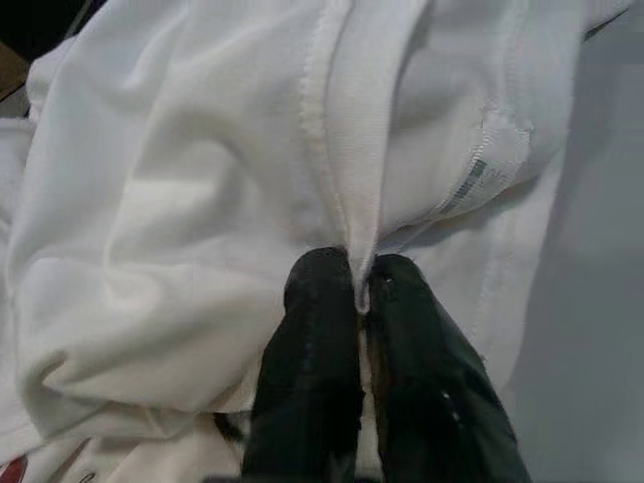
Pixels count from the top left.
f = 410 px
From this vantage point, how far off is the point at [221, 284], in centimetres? ~9.7 centimetres
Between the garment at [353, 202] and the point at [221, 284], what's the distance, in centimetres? ~3.7 centimetres
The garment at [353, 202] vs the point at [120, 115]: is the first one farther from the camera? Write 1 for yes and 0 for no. 0
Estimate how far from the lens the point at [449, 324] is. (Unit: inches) ~2.7 inches
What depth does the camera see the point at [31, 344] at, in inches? ~3.6 inches
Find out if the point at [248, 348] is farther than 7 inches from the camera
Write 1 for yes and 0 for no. 0
